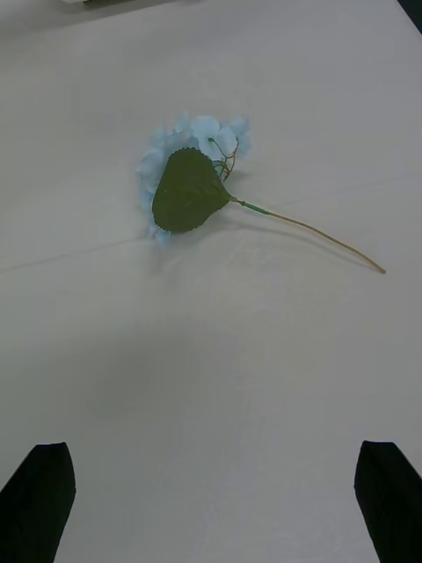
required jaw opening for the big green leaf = 8.3 centimeters
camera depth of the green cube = Green cube not found
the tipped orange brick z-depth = Not visible
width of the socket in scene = Not in the image
